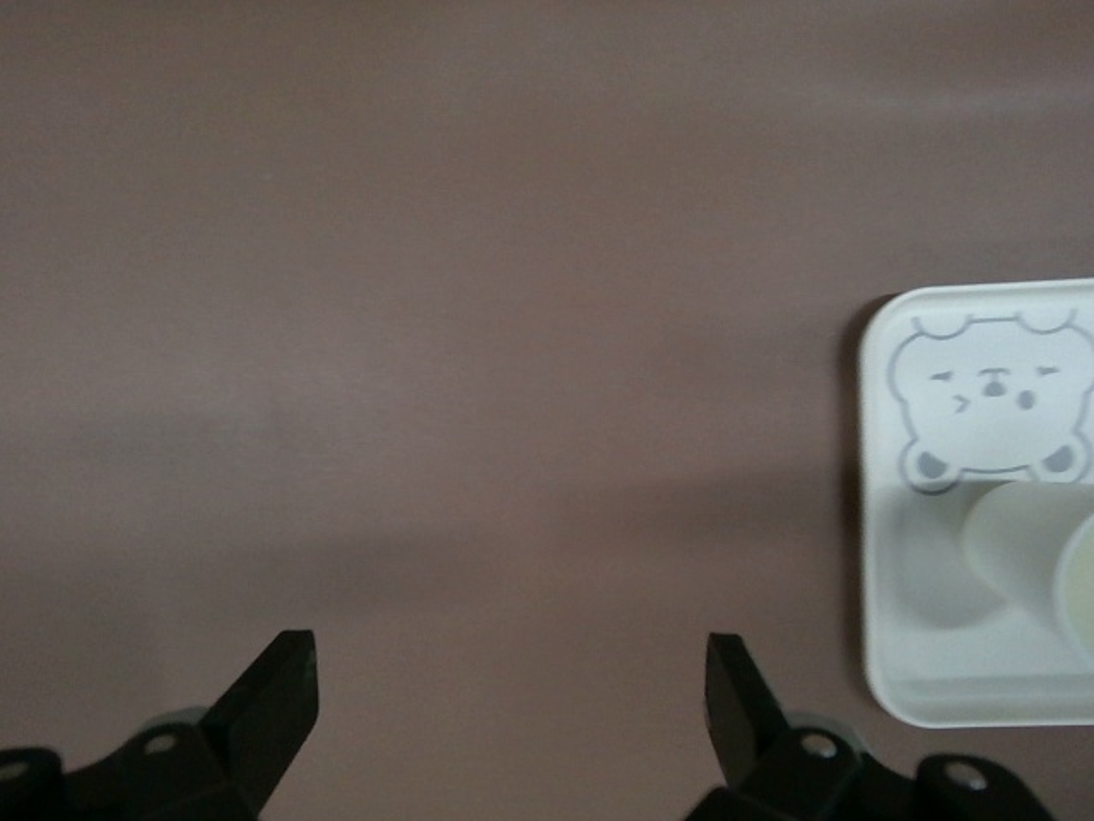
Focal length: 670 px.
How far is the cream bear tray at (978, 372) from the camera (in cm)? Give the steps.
True size ~ 22.0 cm
Edges: (976, 286), (976, 724)
Size in the image = 724 - 286 = 438 px
Depth = focal length * true size / size in the image = 670 * 22.0 / 438 = 33.7 cm
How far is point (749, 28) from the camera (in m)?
0.326
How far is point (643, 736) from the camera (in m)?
0.353
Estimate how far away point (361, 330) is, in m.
0.347
